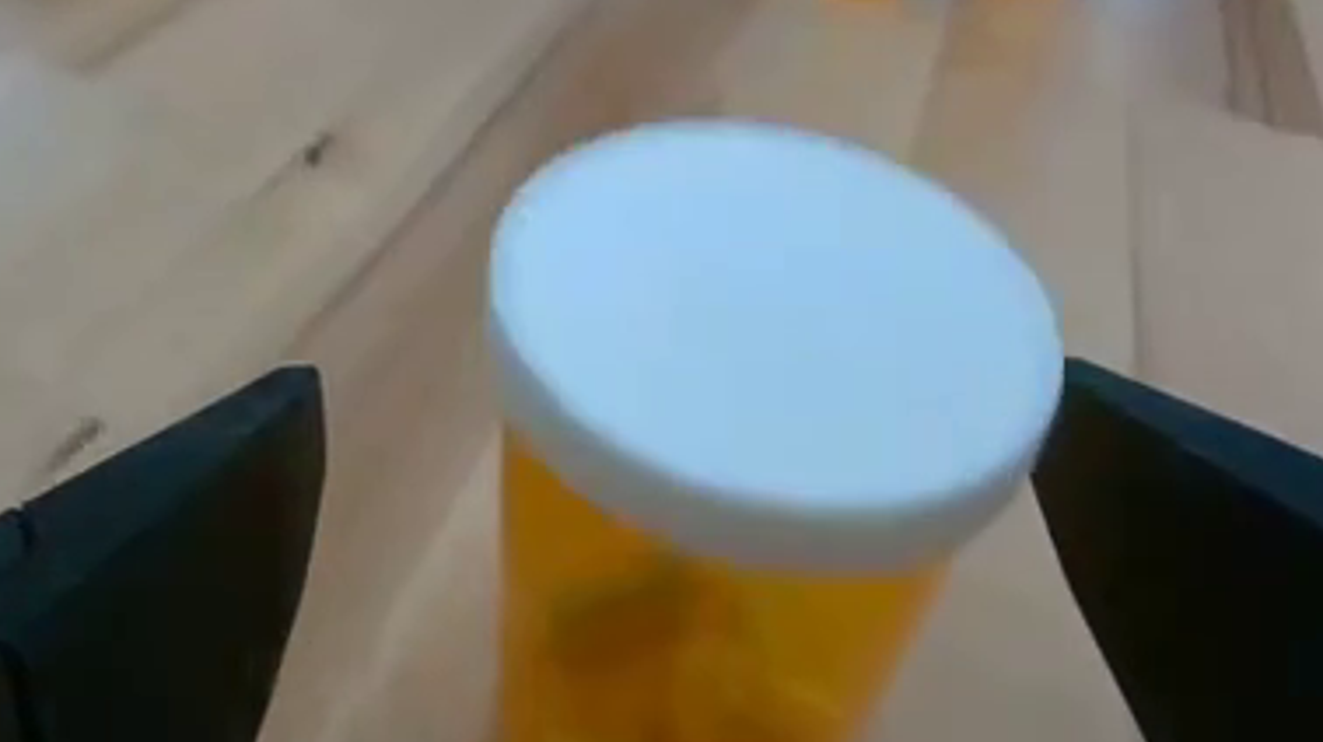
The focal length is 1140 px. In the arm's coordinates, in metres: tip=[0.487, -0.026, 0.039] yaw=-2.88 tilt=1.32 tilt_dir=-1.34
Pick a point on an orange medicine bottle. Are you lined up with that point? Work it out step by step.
Orange medicine bottle: pixel (764, 495)
Going straight down, the gripper lands at: (676, 415)
Offset right in the picture: about 0.001 m
Offset up in the picture: about -0.028 m
Picture right, in the arm's axes = (cos(yaw), sin(yaw)) = (cos(-2.88), sin(-2.88)) = (-0.966, -0.259)
Picture up, in the arm's axes = (-sin(yaw), cos(yaw)) = (0.259, -0.966)
Move = offset right * picture right + offset up * picture up = 0.001 * (-0.966, -0.259) + (-0.028) * (0.259, -0.966) = (-0.008, 0.027) m
New position = tip + move = (0.487, -0.026) + (-0.008, 0.027) = (0.479, 0.001) m
Distance to move = sqrt((-0.008)^2 + 0.027^2) = 0.028 m
Lined up (within 0.02 m)? 0.028 >= 0.02, so no
